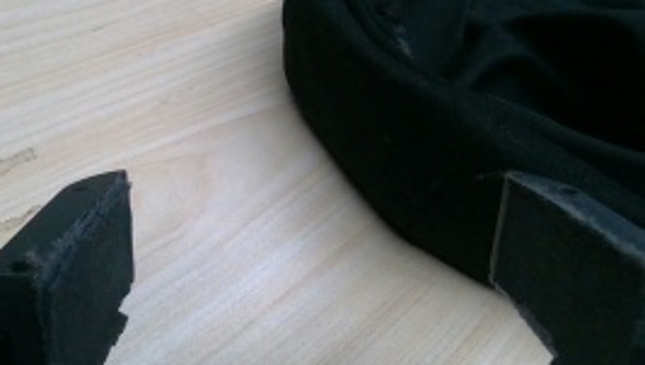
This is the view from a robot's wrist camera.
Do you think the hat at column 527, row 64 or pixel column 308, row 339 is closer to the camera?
Pixel column 308, row 339.
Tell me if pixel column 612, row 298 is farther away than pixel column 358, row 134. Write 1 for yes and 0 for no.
0
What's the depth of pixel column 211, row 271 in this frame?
Approximately 16.6 cm.
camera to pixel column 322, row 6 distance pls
Approximately 18.9 cm.
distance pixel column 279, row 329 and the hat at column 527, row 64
Approximately 13.0 cm.
